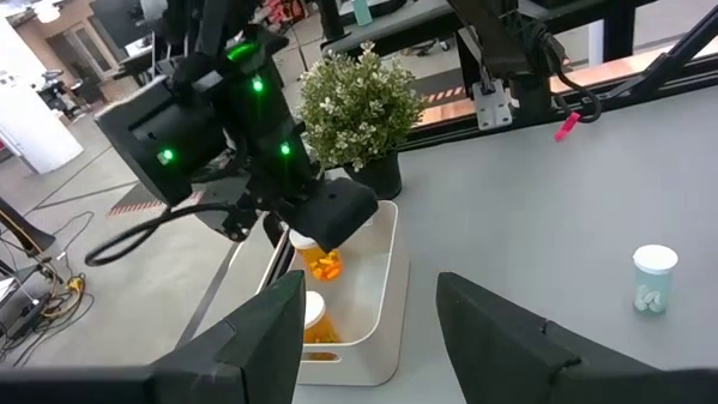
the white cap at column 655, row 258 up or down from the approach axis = down
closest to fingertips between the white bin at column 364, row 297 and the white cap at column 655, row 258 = white cap
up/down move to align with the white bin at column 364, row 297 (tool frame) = down: 18.6 cm
